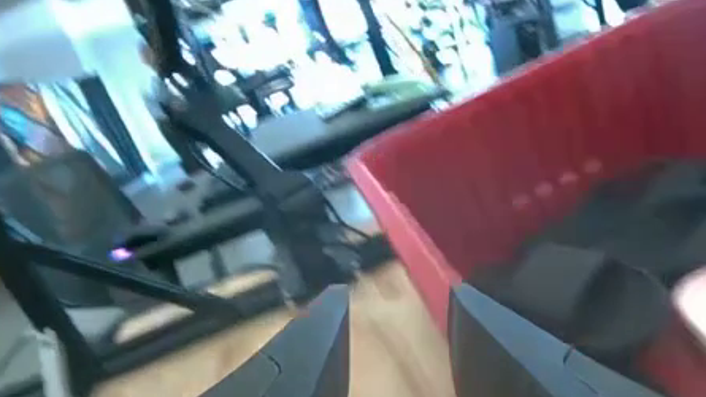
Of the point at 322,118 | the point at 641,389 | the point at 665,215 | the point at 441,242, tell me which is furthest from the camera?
the point at 322,118

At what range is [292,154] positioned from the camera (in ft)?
3.356

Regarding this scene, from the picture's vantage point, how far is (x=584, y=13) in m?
4.530

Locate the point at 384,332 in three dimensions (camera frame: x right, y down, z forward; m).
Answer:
(0.038, 0.159, 0.606)

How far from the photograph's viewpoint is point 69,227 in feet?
4.553

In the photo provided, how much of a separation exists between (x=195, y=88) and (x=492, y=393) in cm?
82.7

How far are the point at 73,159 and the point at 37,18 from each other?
3.790 meters

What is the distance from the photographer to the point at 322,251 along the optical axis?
2.458ft

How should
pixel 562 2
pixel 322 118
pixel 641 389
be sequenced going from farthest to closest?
pixel 562 2, pixel 322 118, pixel 641 389

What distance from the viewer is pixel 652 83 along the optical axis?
58.8cm

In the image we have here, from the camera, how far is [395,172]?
0.560 m

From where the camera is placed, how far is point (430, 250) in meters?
0.312

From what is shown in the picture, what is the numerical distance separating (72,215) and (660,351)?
4.775 feet

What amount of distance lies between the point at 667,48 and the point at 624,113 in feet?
0.269

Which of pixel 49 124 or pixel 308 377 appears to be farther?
pixel 49 124

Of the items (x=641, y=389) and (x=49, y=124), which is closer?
(x=641, y=389)

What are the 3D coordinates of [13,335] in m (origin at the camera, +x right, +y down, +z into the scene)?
(-2.400, 0.972, 3.593)

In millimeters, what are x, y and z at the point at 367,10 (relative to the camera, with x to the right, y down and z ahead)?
(38, -499, 1383)

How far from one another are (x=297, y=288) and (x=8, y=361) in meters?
3.367

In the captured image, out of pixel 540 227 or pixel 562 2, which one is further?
pixel 562 2

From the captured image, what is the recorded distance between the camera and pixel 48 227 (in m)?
1.343

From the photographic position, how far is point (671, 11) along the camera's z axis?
566 mm

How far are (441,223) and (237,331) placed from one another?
13.61 inches
